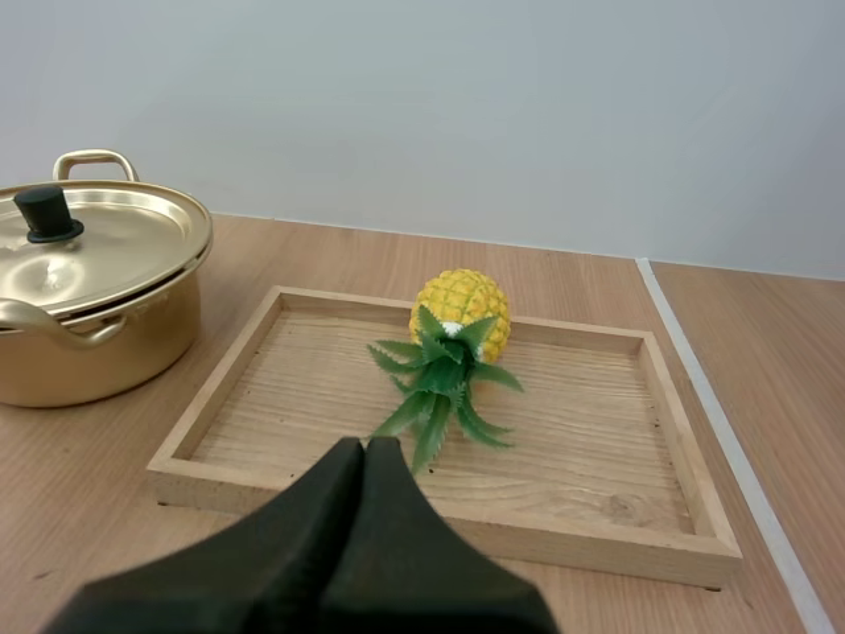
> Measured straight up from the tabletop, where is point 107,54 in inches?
Its height is 5.3 in.
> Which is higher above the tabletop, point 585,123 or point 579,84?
It's point 579,84.
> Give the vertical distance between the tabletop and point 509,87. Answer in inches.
It's 5.4 in up.
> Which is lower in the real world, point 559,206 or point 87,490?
It's point 87,490.
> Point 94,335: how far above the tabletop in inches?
It's 2.3 in up.
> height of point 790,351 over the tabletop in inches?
It's 0.0 in up.
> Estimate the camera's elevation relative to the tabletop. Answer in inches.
The camera is at 8.7 in.
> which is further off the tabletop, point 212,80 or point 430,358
It's point 212,80.
